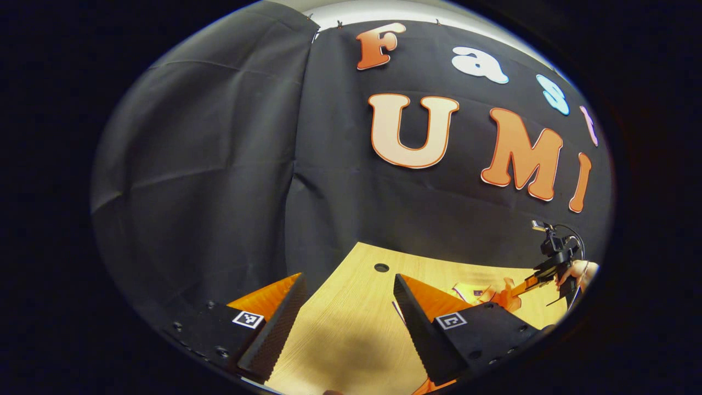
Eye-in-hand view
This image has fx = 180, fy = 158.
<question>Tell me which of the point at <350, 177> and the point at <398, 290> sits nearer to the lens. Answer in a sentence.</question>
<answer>When the point at <350, 177> and the point at <398, 290> are compared by distance to the camera, the closer is the point at <398, 290>.</answer>
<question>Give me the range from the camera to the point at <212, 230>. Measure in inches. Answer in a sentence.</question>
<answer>Relative to the camera, the point at <212, 230> sits at a depth of 17 inches.</answer>
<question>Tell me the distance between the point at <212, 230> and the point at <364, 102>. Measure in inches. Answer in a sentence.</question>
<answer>The Euclidean distance from the point at <212, 230> to the point at <364, 102> measures 30 inches.</answer>
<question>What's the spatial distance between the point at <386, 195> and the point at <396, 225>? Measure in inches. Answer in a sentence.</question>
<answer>In the real scene, the point at <386, 195> and the point at <396, 225> are separated by 6 inches, point to point.</answer>
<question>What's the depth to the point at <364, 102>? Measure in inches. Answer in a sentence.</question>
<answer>The point at <364, 102> appears at a camera distance of 24 inches.</answer>
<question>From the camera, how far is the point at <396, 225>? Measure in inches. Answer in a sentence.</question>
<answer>From the lens, the point at <396, 225> is about 26 inches away.</answer>
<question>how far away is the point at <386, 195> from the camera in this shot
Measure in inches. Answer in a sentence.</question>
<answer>The depth of the point at <386, 195> is 26 inches.</answer>
